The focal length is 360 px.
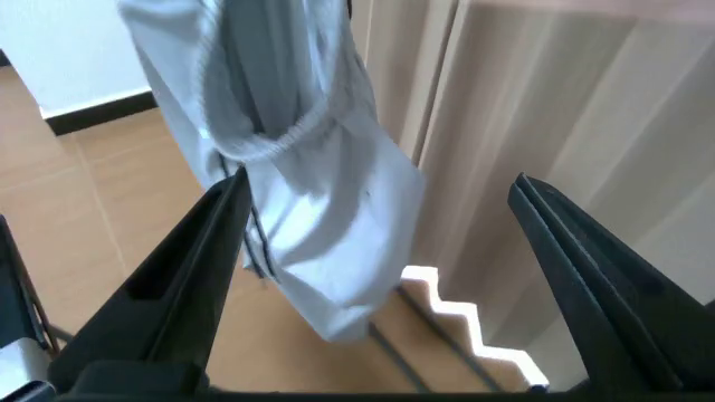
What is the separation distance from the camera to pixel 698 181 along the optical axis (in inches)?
21.01

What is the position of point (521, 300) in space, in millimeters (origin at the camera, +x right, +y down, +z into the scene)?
(445, 266, 963)

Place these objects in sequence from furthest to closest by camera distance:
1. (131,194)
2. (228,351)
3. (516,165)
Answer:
(131,194), (228,351), (516,165)

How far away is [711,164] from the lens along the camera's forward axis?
514mm

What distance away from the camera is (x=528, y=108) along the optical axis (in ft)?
2.190

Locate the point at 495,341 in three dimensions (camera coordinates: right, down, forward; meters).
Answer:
(0.444, 0.441, 1.137)

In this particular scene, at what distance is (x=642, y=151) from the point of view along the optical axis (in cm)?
56.9

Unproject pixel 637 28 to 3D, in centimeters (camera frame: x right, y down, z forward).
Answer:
(39.2, -24.1, 49.5)

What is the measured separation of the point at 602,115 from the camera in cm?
58.6

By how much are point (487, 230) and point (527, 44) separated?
45.6cm

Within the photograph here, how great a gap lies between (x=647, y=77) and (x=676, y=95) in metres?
0.045

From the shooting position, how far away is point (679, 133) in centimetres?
52.4

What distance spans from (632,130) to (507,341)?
750 mm

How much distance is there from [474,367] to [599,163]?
0.685 m

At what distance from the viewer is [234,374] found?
995mm

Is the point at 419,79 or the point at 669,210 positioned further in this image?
the point at 419,79

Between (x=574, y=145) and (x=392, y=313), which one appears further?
(x=392, y=313)

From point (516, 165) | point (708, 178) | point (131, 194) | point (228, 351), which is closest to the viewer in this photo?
point (708, 178)

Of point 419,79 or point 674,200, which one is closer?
point 674,200

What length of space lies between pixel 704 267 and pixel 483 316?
0.646 m

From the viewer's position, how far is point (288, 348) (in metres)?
1.047

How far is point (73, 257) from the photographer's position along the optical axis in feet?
4.130

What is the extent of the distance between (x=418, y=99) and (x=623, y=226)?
48.9 centimetres
